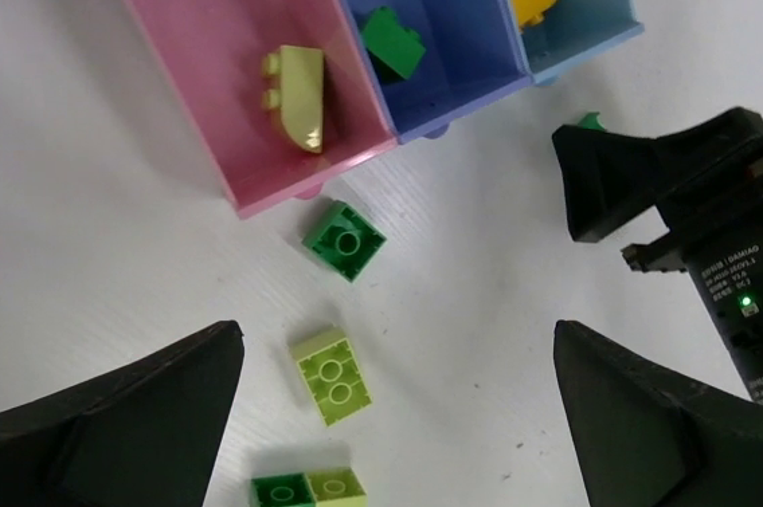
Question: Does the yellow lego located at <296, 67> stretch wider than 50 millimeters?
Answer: No

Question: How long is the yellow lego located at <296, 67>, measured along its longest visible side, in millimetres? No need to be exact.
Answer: About 42 millimeters.

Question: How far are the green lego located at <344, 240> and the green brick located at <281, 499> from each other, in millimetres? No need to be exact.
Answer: ~153 millimeters

